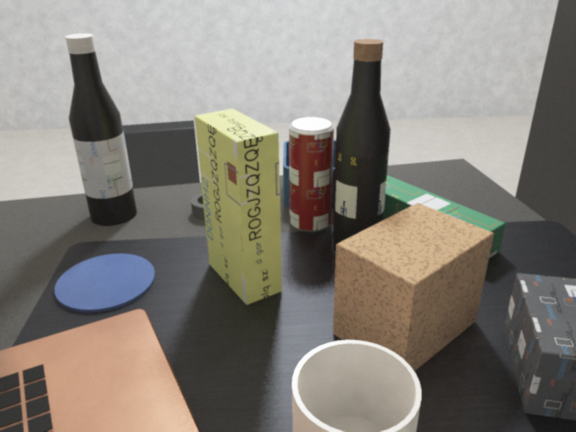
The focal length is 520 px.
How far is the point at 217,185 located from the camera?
0.50m

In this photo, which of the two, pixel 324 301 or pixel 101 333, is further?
pixel 324 301

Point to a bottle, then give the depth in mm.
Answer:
(99,138), 614 mm

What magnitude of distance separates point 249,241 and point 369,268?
0.13 meters

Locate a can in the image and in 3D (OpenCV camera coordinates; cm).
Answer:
[311,173], at (2.7, -4.9, 60.4)

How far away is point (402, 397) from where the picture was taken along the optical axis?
35.0cm

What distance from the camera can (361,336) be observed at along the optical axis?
44.9 centimetres

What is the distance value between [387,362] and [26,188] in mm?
2668

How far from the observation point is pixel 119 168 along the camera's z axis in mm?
643

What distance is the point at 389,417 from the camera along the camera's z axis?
37.2 cm

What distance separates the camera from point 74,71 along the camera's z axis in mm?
591

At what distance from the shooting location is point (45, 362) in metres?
0.44

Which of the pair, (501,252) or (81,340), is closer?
(81,340)

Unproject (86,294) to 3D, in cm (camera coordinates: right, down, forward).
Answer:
(-20.9, 8.1, 53.2)

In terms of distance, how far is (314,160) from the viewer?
59.7 cm

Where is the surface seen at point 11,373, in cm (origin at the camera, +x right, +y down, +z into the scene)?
(-22.8, 13.0, 42.5)

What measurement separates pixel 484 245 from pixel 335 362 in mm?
174

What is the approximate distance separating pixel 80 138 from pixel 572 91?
69.4cm

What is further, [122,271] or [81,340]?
[122,271]

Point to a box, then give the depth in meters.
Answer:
(410,282), 0.384 meters
